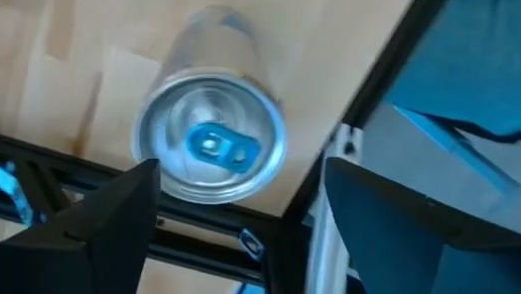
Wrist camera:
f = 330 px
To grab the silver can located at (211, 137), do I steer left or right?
Left
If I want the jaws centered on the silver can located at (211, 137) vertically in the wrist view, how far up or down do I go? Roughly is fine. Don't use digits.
Up: thirteen millimetres
